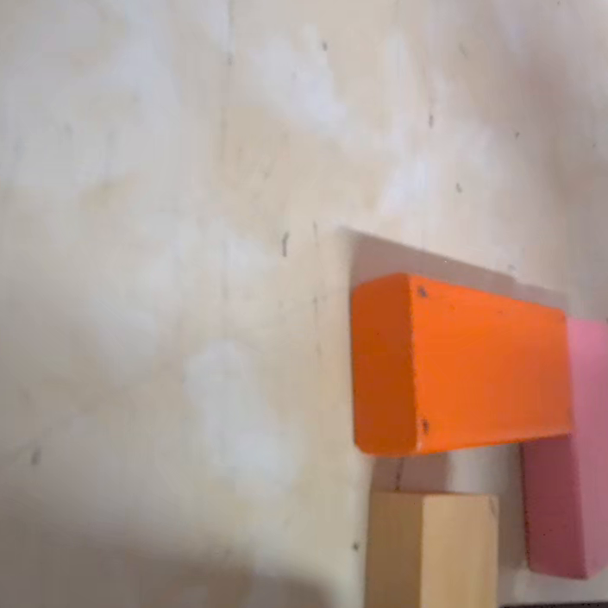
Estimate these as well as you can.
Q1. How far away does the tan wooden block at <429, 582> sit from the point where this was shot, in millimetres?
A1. approximately 99 millimetres

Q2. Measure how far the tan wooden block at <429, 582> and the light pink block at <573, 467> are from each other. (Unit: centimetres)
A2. approximately 5.9 centimetres

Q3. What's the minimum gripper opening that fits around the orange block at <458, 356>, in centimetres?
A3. approximately 2.8 centimetres

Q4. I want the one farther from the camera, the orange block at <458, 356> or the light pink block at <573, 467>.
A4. the light pink block

